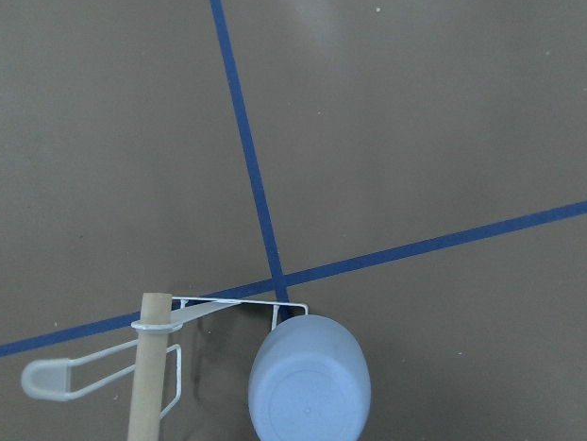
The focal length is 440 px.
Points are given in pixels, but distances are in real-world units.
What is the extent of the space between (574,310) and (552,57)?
8.31 inches

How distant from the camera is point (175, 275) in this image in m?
0.380

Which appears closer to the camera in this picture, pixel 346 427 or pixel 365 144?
pixel 346 427

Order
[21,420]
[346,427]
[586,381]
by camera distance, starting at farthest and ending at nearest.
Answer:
[21,420]
[586,381]
[346,427]

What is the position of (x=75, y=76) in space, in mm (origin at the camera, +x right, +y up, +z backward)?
(-203, 134, -410)

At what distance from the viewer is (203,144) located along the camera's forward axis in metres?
0.391

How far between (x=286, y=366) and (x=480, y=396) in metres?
0.213

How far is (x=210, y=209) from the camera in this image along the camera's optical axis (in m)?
0.384

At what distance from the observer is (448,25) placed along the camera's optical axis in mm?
381

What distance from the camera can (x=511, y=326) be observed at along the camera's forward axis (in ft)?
1.149

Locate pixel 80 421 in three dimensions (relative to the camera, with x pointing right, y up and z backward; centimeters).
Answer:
(-18.3, -17.3, -37.4)

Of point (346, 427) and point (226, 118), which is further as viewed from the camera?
point (226, 118)

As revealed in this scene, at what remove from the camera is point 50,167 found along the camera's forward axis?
0.402m

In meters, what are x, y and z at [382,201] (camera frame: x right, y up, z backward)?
(0.075, 0.016, -0.371)

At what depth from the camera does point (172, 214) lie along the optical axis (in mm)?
386

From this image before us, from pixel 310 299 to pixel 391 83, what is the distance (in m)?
0.199

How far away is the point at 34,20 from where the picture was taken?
42.0 cm

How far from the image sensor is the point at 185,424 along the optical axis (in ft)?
1.194

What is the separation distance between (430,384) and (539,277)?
123 millimetres

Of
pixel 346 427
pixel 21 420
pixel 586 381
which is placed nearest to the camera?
pixel 346 427

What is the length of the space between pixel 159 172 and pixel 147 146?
0.086 feet

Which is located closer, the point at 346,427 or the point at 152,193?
the point at 346,427

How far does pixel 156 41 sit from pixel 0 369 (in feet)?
1.073
